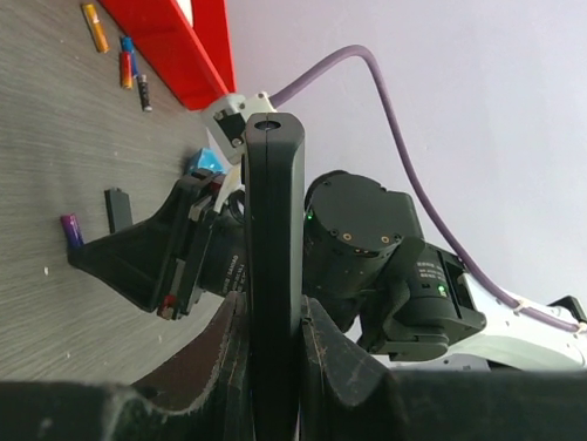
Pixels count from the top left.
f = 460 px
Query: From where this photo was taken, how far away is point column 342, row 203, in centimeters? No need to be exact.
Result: That's 26 centimeters.
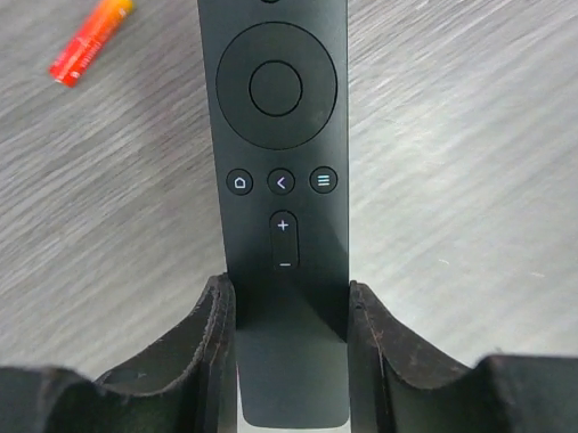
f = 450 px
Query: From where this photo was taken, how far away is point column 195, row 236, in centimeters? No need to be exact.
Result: That's 20 centimeters.
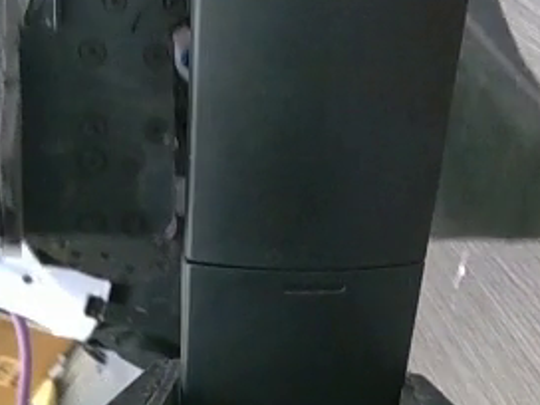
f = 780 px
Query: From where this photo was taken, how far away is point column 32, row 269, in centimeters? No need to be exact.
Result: That's 44 centimeters.
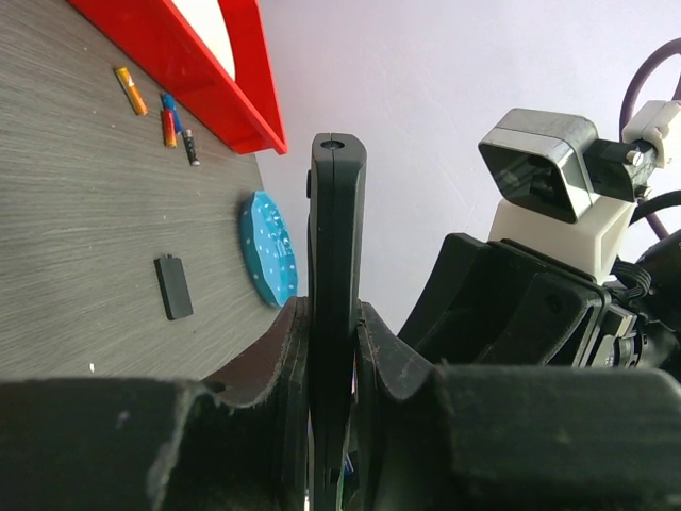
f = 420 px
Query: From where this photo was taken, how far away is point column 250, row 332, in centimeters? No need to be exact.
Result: That's 54 centimeters.
